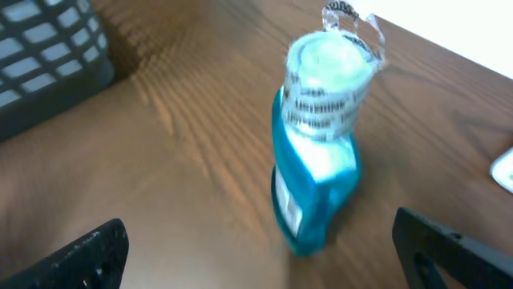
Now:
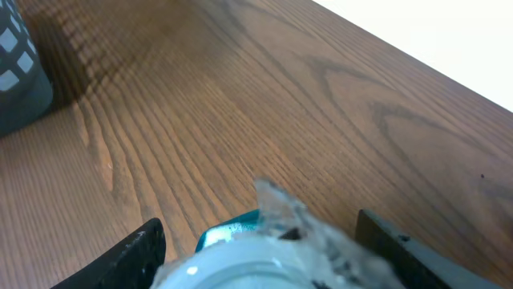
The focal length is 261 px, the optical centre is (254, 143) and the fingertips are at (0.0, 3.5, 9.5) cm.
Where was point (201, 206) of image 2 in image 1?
[242, 140]
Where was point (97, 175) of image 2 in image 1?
[160, 123]
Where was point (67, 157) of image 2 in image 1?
[135, 112]
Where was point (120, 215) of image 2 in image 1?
[183, 150]
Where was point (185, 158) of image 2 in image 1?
[226, 108]
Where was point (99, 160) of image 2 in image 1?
[160, 113]
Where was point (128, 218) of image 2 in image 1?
[189, 151]
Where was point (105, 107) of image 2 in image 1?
[157, 77]
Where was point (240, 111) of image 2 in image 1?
[265, 73]
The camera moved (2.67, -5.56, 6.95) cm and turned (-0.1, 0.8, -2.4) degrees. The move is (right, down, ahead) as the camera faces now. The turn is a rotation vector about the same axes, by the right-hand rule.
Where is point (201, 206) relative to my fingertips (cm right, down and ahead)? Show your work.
In image 1: (242, 140)
Lens distortion: small
Without the rotation = (242, 140) rotated by (0.1, -0.8, 2.4) degrees = (238, 139)
Parallax in y = 139 - 206 = -67 px
Pixels from centre = 139 - 143 = -4 px
Depth = (focal length * move down - pixels from centre * move ahead) / parallax = (261 * (-5.56) - (-4) * 6.95) / (-67) = (-1451.16 - (-27.8)) / (-67) = -1423.36 / (-67) = 21.2 cm
Right of the camera = (x - centre x) * depth / focal length = (201 - 254) * 21.2 / 261 = -4.3 cm
Down from the camera = (y - centre y) * depth / focal length = (206 - 143) * 21.2 / 261 = 5.1 cm
Offset = (right, down, depth) - fingertips = (-4.3, 5.1, 21.2) - (0.0, 3.5, 9.5) = (-4.3, 1.6, 11.7) cm
Between the fingers? no
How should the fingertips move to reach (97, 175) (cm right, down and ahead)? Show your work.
In image 1: (160, 123)
Lens distortion: small
Without the rotation = (160, 123) rotated by (0.1, -0.8, 2.4) degrees = (157, 118)
Parallax in x = 157 - 97 = 60 px
Pixels from centre = 157 - 254 = -97 px
Depth = (focal length * move right - pixels from centre * move ahead) / parallax = (261 * 2.67 - (-97) * 6.95) / 60 = (696.87 - (-674.15)) / 60 = 1371.02 / 60 = 22.9 cm
Right of the camera = (x - centre x) * depth / focal length = (97 - 254) * 22.9 / 261 = -13.8 cm
Down from the camera = (y - centre y) * depth / focal length = (175 - 143) * 22.9 / 261 = 2.8 cm
Offset = (right, down, depth) - fingertips = (-13.8, 2.8, 22.9) - (0.0, 3.5, 9.5) = (-13.8, -0.7, 13.4) cm
Between the fingers? no
